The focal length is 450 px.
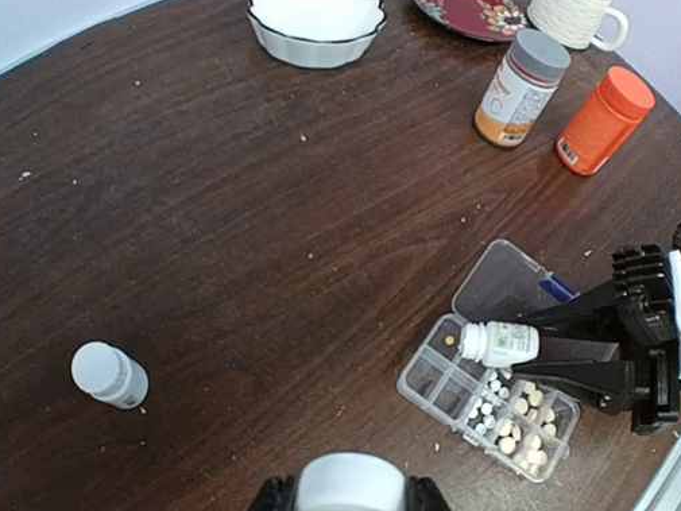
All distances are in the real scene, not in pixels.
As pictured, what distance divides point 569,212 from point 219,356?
1.079 feet

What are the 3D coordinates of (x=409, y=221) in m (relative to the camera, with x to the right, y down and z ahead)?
(0.054, -0.027, 0.356)

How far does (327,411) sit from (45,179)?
302 millimetres

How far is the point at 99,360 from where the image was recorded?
22.1cm

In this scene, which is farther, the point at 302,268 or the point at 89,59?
the point at 89,59

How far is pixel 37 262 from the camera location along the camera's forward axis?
299 mm

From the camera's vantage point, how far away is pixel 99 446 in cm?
24.9

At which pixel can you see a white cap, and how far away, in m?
(349, 502), 0.076 m

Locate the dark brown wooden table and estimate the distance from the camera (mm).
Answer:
(196, 198), 341 mm

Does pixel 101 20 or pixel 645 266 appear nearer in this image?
pixel 645 266

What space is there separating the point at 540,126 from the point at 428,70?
132 millimetres

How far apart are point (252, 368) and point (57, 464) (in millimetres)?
153

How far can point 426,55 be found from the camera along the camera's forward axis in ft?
1.512

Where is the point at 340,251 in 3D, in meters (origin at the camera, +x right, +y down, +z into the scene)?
(0.000, -0.003, 0.337)

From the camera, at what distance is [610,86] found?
1.078 feet

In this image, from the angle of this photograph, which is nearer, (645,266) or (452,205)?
(645,266)

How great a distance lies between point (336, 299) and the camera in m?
0.319

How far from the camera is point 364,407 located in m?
0.286

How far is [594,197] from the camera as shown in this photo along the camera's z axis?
1.316 feet
